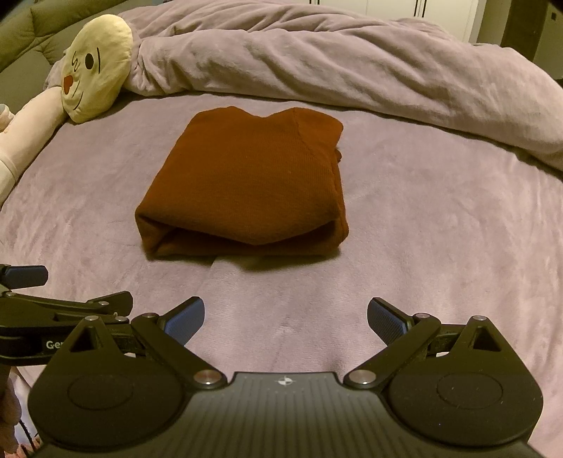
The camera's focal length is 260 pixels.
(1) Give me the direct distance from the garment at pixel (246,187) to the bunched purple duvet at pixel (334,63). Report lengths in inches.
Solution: Approximately 13.0 in.
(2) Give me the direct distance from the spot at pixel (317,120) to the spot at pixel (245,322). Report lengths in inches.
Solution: Approximately 9.9 in.
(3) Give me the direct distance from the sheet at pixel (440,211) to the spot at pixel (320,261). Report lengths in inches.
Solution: Approximately 6.9 in.
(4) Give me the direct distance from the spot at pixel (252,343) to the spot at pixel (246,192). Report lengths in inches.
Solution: Approximately 5.4 in.
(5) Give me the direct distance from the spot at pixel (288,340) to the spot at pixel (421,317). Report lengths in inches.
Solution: Approximately 6.0 in.
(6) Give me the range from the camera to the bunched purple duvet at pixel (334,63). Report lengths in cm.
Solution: Approximately 39.4 cm.
